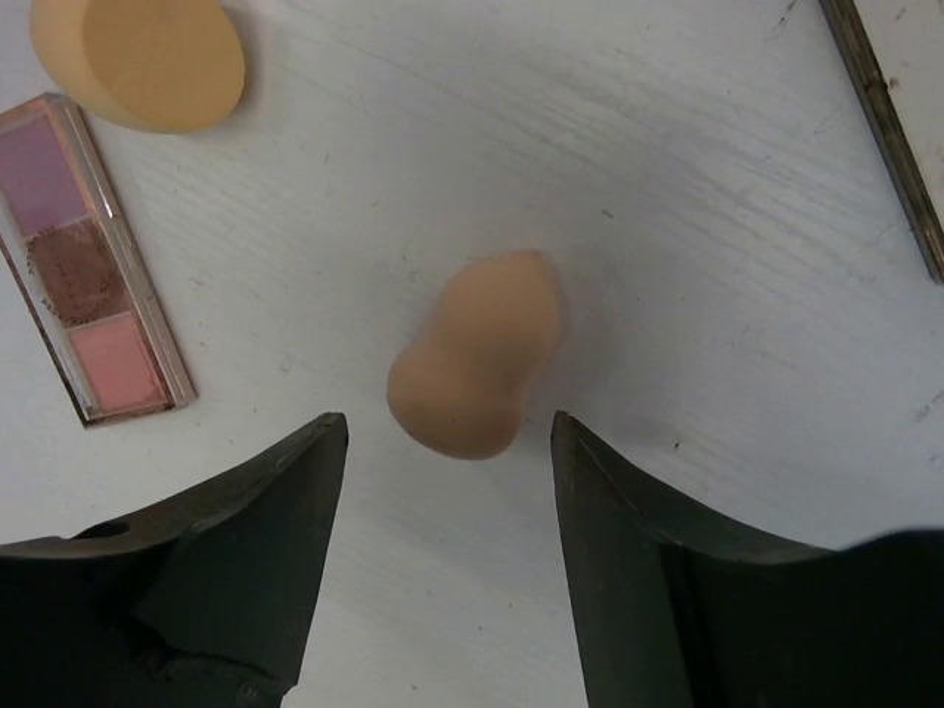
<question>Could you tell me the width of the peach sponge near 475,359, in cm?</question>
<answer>3.1 cm</answer>
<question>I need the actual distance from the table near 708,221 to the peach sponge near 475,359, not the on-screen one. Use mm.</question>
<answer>69 mm</answer>
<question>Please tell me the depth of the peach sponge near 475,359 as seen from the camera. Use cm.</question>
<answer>14.3 cm</answer>
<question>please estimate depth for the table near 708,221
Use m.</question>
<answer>0.147 m</answer>
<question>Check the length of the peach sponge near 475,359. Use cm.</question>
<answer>5.7 cm</answer>
